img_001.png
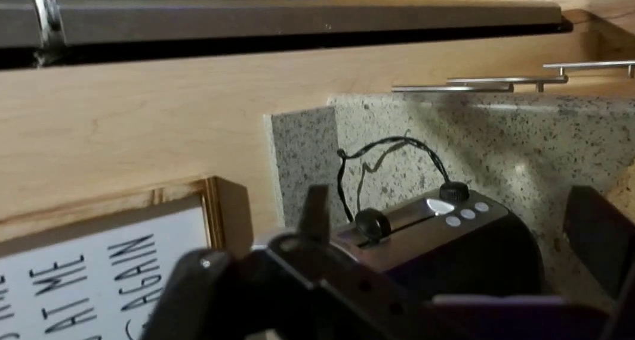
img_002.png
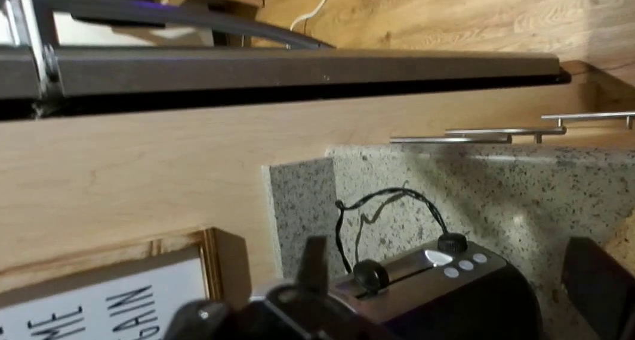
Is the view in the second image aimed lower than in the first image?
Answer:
no
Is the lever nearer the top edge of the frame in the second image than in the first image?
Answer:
no
